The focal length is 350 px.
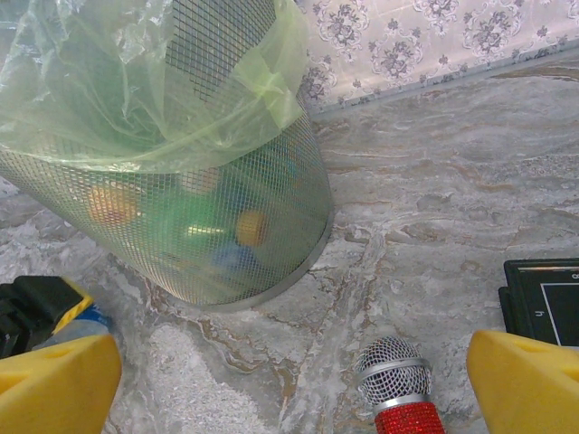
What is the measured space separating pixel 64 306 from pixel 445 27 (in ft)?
1.71

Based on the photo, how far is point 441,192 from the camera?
0.35 metres

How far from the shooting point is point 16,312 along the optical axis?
0.922ft

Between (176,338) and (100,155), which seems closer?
(100,155)

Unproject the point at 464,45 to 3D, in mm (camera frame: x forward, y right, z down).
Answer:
(452, 225, -222)

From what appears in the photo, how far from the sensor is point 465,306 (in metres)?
0.27

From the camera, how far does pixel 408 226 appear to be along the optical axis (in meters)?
0.34

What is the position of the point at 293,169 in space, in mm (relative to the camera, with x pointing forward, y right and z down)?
(273, 2, -37)

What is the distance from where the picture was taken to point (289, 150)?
262 millimetres

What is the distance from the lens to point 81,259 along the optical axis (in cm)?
47.5

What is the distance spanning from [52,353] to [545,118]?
44.9 cm

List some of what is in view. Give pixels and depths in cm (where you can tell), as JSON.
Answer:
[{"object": "pale green mesh bucket", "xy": [207, 226]}, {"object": "red glitter microphone", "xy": [398, 398], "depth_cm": 21.2}]

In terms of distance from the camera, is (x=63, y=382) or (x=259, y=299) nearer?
(x=63, y=382)

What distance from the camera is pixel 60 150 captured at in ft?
0.57

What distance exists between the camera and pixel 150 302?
38.5 centimetres

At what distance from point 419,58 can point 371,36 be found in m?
0.07

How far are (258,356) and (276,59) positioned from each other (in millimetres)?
235

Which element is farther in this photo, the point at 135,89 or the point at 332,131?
the point at 332,131
